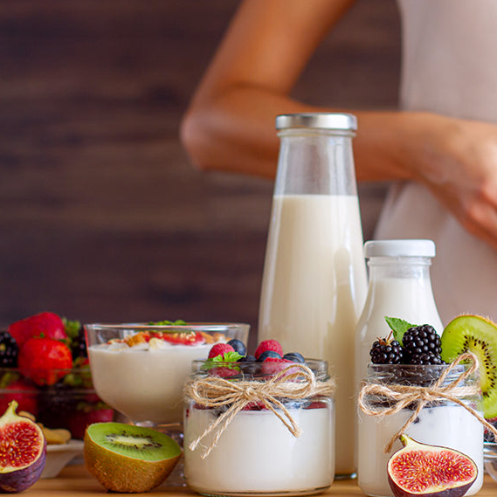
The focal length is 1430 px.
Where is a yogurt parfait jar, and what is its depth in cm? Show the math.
Pixel: (258, 429)
Opposite edges: (183, 434), (334, 424)
Apparent span = √((334 − 183)² + (434 − 424)²) = 151 px
True span ≈ 9.6 cm
Depth = focal length × true span ÷ apparent span = 1430 × 9.6 ÷ 151 = 90.9 cm
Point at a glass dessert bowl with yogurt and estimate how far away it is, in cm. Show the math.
Pixel: (152, 365)
Opposite edges: (94, 386), (248, 331)
Apparent span = √((248 − 94)² + (386 − 331)²) = 164 px
True span ≈ 11.3 cm
Depth = focal length × true span ÷ apparent span = 1430 × 11.3 ÷ 164 = 98.5 cm
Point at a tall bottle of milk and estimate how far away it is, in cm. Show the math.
Pixel: (316, 258)
Opposite edges: (307, 113), (339, 473)
Apparent span = √((339 − 307)² + (473 − 113)²) = 361 px
True span ≈ 25.8 cm
Depth = focal length × true span ÷ apparent span = 1430 × 25.8 ÷ 361 = 102.2 cm
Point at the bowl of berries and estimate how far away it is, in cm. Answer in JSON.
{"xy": [26, 372], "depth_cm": 105.0}
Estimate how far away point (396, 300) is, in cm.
97.3
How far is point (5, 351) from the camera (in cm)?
105.6
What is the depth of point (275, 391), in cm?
91.6
